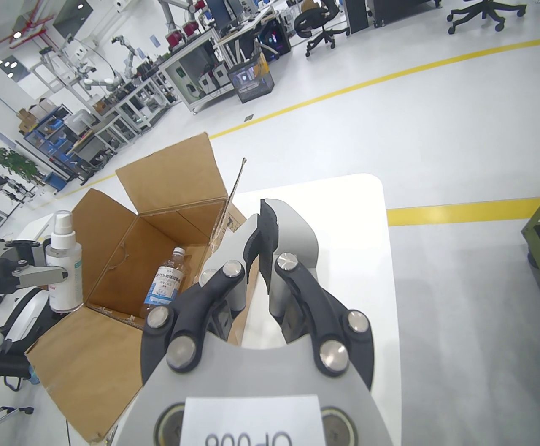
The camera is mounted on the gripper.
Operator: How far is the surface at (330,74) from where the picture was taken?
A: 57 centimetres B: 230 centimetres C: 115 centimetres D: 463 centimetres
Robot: B: 230 centimetres
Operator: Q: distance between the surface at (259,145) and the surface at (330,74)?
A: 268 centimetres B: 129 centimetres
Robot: B: 129 centimetres
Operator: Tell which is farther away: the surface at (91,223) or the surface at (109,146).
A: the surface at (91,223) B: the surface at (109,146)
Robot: B: the surface at (109,146)
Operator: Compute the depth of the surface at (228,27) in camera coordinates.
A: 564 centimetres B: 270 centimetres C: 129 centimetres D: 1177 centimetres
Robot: B: 270 centimetres
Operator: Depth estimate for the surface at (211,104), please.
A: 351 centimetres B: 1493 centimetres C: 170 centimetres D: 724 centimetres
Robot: A: 351 centimetres
